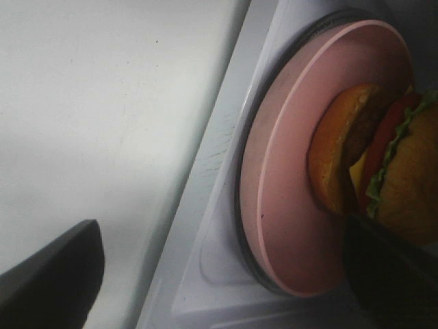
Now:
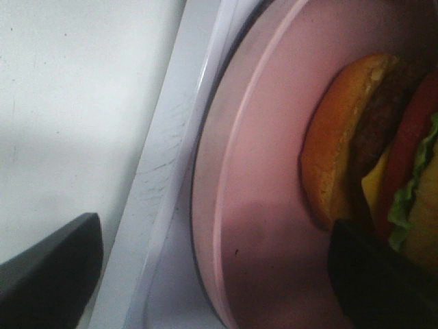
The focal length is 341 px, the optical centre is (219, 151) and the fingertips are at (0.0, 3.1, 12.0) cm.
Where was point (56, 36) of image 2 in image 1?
[152, 67]
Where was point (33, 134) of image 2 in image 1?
[132, 130]
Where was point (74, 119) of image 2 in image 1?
[157, 121]
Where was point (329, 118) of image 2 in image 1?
[329, 127]
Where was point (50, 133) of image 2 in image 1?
[142, 129]
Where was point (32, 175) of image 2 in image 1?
[129, 157]
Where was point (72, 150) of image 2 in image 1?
[153, 142]
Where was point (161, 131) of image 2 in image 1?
[216, 131]
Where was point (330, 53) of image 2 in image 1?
[332, 82]
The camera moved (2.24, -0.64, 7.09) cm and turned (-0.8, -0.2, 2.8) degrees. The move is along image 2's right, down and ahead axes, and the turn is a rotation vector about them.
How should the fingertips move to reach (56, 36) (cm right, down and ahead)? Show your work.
Same point in image 1: (152, 67)
Lens distortion: small
Without the rotation = (152, 67) rotated by (0.8, 0.2, -2.8) degrees = (149, 65)
Shift in x = 149 - 56 = 93 px
Pixels from centre = 149 - 219 = -70 px
Depth = (focal length * move right - pixels from centre * move ahead) / shift = (341 * 2.24 - (-70) * 7.09) / 93 = (763.84 - (-496.3)) / 93 = 1260.14 / 93 = 13.5 cm
Right of the camera = (x - centre x) * depth / focal length = (56 - 219) * 13.5 / 341 = -6.5 cm
Down from the camera = (y - centre y) * depth / focal length = (36 - 151) * 13.5 / 341 = -4.6 cm
From the fingertips = (right, down, depth) - fingertips = (-6.5, -4.6, 13.5) - (0.0, 3.1, 12.0) = (-6.5, -7.7, 1.5) cm
If I closed now, would that point be between the fingertips? no
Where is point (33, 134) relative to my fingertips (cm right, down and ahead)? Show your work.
Same point in image 1: (132, 130)
Lens distortion: small
Without the rotation = (132, 130) rotated by (0.8, 0.2, -2.8) degrees = (132, 129)
Shift in x = 132 - 33 = 99 px
Pixels from centre = 132 - 219 = -87 px
Depth = (focal length * move right - pixels from centre * move ahead) / shift = (341 * 2.24 - (-87) * 7.09) / 99 = (763.84 - (-616.83)) / 99 = 1380.67 / 99 = 13.9 cm
Right of the camera = (x - centre x) * depth / focal length = (33 - 219) * 13.9 / 341 = -7.6 cm
Down from the camera = (y - centre y) * depth / focal length = (134 - 151) * 13.9 / 341 = -0.7 cm
From the fingertips = (right, down, depth) - fingertips = (-7.6, -0.7, 13.9) - (0.0, 3.1, 12.0) = (-7.6, -3.8, 1.9) cm
If I closed now, would that point be between the fingertips? no
